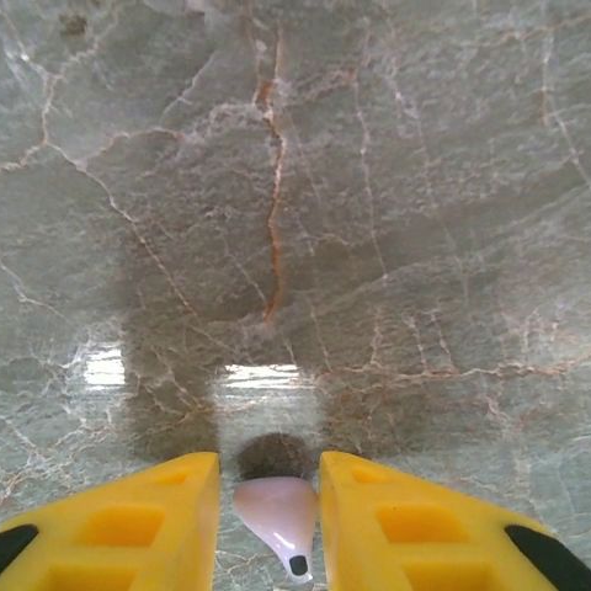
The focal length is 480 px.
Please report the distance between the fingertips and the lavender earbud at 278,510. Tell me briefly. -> Close to 7 millimeters.
